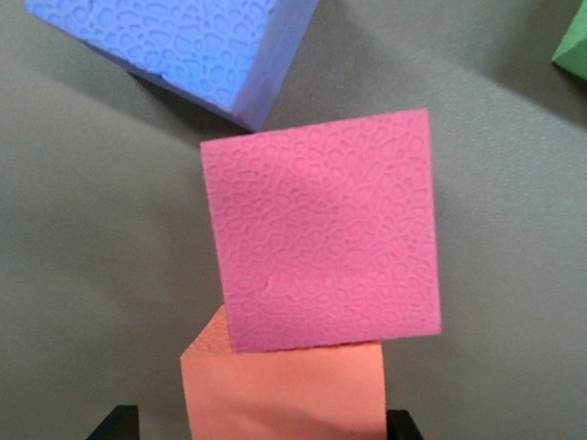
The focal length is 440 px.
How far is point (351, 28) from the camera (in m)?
0.157
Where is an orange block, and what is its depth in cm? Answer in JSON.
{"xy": [285, 438], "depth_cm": 12.8}
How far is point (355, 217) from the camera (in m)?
0.113
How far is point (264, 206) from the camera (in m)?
0.114
